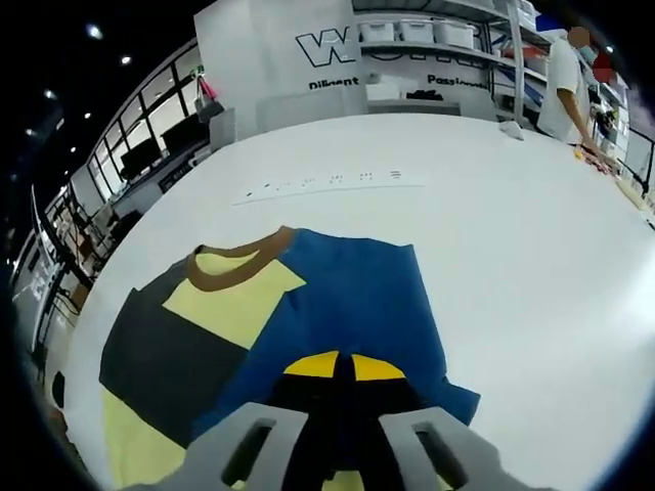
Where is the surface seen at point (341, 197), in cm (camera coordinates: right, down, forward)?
(0.1, -7.3, 26.2)

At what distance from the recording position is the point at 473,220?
19.7 centimetres

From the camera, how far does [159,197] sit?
1.40 metres

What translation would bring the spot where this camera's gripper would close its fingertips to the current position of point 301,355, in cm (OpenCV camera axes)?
(-3.6, 0.7, -0.2)

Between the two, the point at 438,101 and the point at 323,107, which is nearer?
the point at 323,107

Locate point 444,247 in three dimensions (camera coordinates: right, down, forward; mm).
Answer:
(94, -9, 179)

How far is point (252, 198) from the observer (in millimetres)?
309

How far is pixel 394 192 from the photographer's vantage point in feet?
0.83

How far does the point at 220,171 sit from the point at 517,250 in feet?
2.10

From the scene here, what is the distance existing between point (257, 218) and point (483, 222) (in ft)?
0.89

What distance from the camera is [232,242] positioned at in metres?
0.24

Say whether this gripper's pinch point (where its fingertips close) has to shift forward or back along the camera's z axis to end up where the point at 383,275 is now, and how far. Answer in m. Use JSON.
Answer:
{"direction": "forward", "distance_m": 0.036}

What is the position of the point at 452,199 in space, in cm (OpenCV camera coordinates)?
(13.4, -6.8, 22.7)

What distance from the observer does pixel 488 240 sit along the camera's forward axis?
174 millimetres

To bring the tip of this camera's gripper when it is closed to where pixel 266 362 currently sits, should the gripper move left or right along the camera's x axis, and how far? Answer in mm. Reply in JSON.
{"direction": "left", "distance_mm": 60}

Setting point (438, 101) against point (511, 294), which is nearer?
point (511, 294)

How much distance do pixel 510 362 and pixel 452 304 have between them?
0.208 feet

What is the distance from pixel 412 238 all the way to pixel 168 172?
224.9cm

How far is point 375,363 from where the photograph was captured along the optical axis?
9.7 cm

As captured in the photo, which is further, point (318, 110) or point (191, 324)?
point (318, 110)

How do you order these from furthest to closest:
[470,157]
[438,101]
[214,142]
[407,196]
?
[214,142] → [438,101] → [470,157] → [407,196]

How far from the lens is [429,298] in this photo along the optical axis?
0.482 ft

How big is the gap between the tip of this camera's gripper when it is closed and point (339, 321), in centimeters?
2.1

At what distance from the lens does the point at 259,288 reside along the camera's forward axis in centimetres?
17.3

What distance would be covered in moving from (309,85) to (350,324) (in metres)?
2.56

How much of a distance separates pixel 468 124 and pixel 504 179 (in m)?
0.45

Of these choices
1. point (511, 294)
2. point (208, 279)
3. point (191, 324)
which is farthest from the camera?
point (208, 279)
